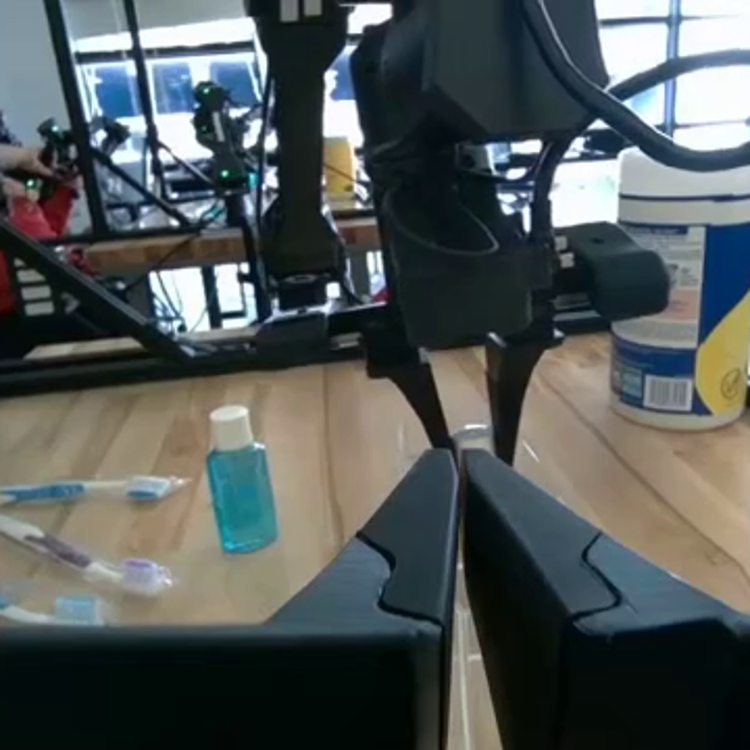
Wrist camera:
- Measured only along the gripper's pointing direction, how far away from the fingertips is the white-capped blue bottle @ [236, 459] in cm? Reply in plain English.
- The white-capped blue bottle @ [236, 459]: 26 centimetres.
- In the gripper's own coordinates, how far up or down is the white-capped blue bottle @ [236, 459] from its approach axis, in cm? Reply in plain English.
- Move 13 centimetres down.
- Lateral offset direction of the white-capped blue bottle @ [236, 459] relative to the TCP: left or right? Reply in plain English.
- For the white-capped blue bottle @ [236, 459], it's left.
